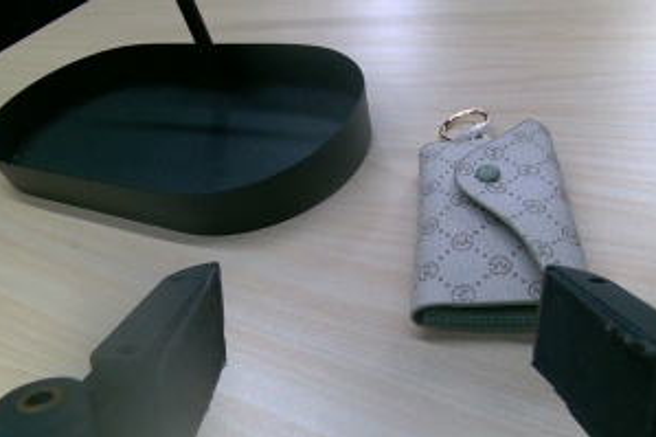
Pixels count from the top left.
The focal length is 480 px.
breadth of the grey patterned key pouch	6.1 cm
